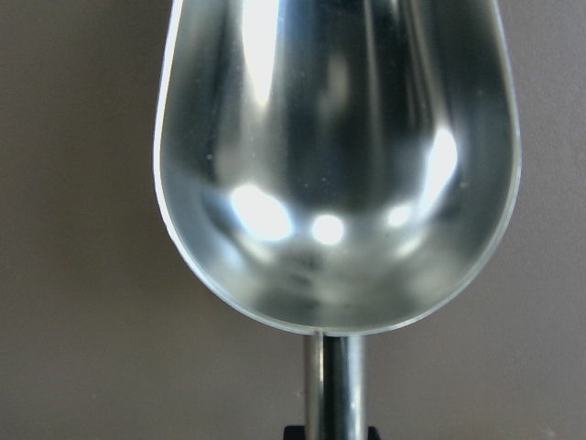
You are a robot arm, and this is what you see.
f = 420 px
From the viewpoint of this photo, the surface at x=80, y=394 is 19 cm away.
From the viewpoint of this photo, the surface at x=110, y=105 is 17 cm away.
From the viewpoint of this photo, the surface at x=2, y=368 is 19 cm away.
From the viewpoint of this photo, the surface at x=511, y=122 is 14 cm away.
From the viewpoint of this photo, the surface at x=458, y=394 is 19 cm away.
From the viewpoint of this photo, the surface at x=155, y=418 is 19 cm away.
